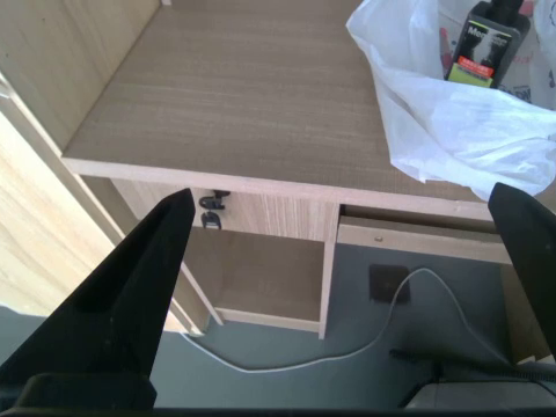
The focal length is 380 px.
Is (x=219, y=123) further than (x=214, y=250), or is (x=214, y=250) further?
(x=214, y=250)

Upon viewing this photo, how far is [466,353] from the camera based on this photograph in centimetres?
84.5

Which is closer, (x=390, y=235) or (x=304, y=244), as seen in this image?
(x=390, y=235)

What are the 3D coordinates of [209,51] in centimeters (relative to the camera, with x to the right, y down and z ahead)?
(-8.7, -20.2, 49.5)

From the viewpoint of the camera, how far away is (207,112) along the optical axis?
1.409 ft

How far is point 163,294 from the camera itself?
0.105 meters

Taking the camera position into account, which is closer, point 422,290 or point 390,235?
point 390,235

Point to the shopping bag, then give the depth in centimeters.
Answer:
(467, 110), 30.2 centimeters

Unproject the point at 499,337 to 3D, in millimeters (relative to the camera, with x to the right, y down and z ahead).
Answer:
(534, 311, 860)

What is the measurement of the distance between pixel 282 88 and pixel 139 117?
0.538 feet

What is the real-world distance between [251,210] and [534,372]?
776 mm

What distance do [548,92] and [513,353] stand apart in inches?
27.58

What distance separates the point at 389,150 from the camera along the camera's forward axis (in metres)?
0.349

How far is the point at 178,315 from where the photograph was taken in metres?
0.775

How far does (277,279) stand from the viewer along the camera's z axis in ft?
2.873

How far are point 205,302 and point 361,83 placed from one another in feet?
1.814

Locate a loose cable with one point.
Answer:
[317,360]

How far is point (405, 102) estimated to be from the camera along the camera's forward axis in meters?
0.351

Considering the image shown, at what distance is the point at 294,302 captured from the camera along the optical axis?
2.769ft
